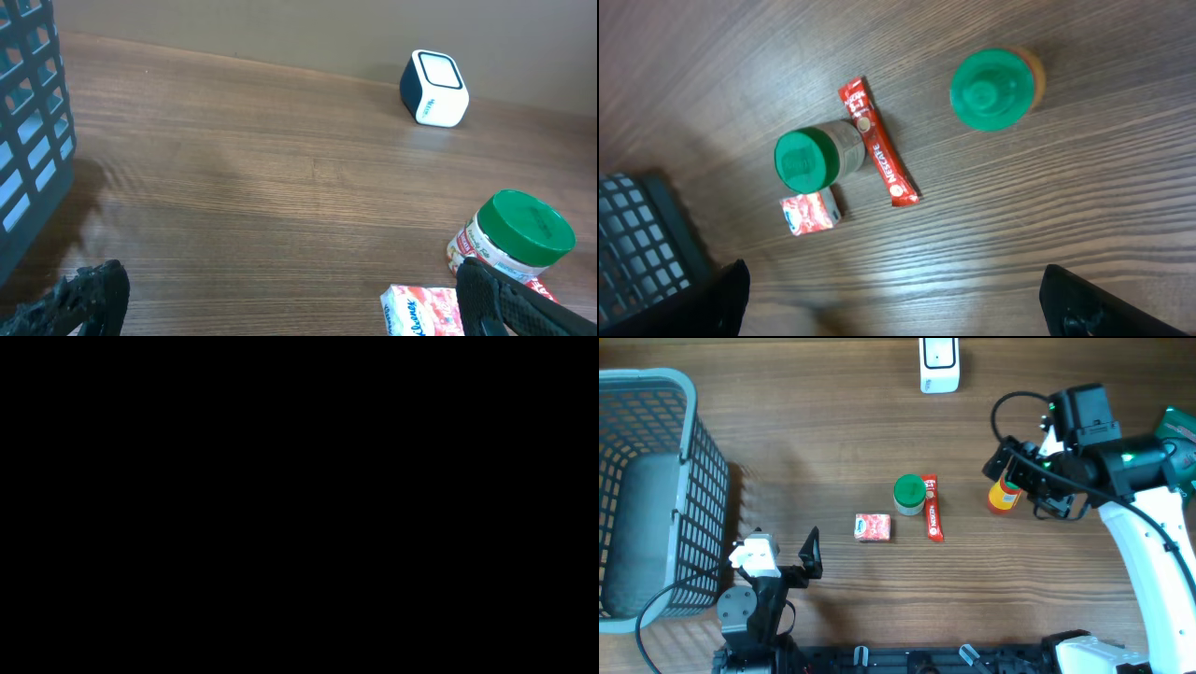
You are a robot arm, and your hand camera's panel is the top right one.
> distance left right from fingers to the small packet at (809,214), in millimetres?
left by 111 millimetres
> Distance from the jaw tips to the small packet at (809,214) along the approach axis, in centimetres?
approximately 25.6 centimetres
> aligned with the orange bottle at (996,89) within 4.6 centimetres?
no
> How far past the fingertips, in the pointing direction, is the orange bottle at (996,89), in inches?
approximately 2.8 inches
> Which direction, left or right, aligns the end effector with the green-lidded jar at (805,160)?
left
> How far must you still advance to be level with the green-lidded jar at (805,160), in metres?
approximately 0.199 metres
